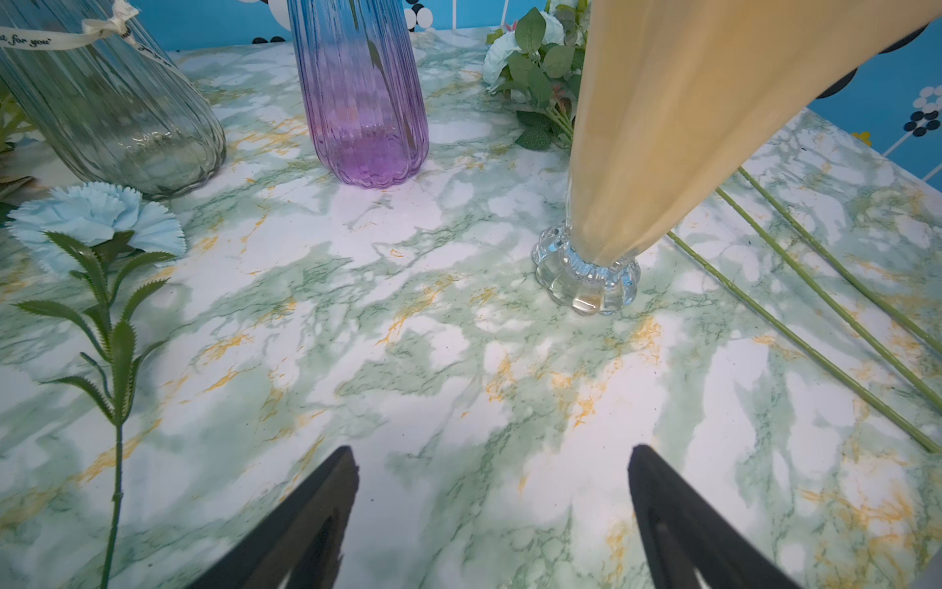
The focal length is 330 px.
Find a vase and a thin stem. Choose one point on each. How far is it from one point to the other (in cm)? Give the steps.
Vase: at (364, 107), depth ~ 26.9 cm
Thin stem: at (799, 342), depth ~ 26.8 cm
Gap in the image plane ~ 39.8 cm
Depth gap = 26.9 - 26.8 = 0.1 cm
Straight-line distance = sqrt(gap in the image plane**2 + depth gap**2) = sqrt(39.8**2 + 0.1**2) = 39.8 cm
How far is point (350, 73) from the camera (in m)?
0.255
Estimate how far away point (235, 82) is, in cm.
38.8
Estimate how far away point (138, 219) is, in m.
0.233
